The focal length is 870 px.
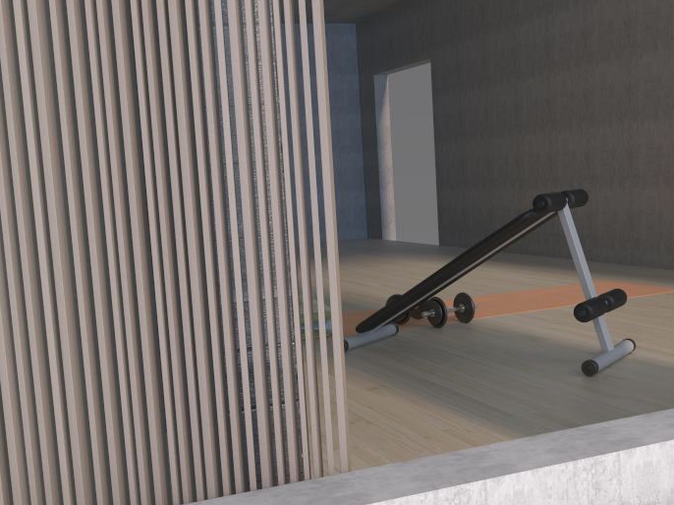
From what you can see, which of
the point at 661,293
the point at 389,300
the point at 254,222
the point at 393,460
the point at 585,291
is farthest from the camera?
the point at 661,293

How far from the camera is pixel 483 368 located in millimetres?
3819

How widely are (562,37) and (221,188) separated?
254 inches

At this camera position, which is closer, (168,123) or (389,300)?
(168,123)

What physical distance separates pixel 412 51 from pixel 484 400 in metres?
7.28

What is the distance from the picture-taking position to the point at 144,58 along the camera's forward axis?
1.67 meters

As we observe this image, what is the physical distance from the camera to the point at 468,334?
4609 mm

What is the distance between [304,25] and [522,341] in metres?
2.91

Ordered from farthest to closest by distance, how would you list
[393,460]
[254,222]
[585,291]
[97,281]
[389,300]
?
[389,300], [585,291], [393,460], [254,222], [97,281]

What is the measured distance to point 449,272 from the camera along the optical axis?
158 inches

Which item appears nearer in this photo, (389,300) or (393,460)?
(393,460)

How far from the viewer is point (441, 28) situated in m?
9.38

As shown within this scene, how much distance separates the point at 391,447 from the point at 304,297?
1167 mm

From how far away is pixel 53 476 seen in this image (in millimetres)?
1634

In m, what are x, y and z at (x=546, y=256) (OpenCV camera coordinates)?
(1.91, 0.04, 8.03)

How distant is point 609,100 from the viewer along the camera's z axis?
23.3ft

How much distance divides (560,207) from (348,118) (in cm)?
782

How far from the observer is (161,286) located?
1693mm

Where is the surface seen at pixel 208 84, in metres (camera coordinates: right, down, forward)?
(-0.25, -0.33, 1.69)

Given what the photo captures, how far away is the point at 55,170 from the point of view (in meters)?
1.60

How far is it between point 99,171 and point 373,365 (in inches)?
98.8

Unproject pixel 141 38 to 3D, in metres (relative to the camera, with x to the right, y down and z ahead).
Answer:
(-0.37, -0.41, 1.66)

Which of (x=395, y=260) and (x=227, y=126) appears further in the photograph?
(x=395, y=260)
